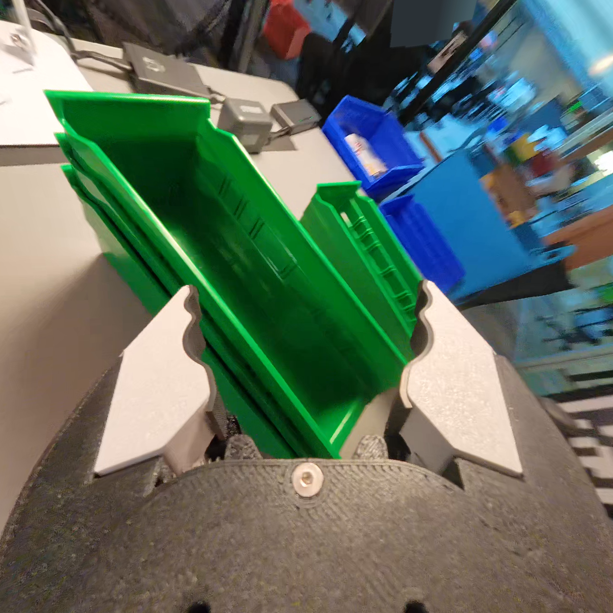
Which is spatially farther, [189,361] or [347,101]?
[347,101]

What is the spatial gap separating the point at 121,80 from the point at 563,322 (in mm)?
5652

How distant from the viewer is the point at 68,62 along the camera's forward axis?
1.042ft

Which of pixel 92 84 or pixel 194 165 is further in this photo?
pixel 92 84

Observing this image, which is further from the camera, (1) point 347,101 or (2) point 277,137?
(1) point 347,101

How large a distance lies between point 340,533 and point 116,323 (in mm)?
278

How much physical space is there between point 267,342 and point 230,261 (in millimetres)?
94

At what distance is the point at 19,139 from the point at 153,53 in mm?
239

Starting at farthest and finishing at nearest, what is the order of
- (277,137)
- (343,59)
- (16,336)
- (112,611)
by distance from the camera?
(343,59), (277,137), (16,336), (112,611)

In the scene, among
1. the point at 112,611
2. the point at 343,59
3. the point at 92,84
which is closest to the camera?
the point at 112,611

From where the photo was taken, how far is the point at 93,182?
0.521 ft

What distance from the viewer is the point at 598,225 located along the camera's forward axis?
1.171m

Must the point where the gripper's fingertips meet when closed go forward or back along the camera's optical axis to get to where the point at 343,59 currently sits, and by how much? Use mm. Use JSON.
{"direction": "forward", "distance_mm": 1536}

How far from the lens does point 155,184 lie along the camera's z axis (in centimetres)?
23.5

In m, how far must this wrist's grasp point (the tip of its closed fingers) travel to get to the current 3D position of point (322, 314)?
0.091

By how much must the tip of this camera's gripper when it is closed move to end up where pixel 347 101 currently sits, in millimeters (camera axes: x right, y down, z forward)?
(102, -488, 481)

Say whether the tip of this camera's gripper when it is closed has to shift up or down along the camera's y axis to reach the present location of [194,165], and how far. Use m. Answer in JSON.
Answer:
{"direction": "up", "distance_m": 0.116}

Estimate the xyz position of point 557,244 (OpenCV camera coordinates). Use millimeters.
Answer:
(1189, -294, 1216)

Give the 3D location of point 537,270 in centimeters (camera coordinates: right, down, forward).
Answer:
(94.2, -14.7, 104.9)

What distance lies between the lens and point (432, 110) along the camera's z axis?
3.426m

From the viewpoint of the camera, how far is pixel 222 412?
0.250ft

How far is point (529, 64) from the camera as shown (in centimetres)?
423.2

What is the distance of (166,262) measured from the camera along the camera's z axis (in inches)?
6.46

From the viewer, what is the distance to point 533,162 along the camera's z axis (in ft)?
9.738

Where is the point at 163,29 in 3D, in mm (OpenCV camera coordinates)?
(-975, -1888, 1751)

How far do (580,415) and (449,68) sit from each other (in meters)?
1.343

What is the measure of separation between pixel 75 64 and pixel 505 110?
18.987 feet
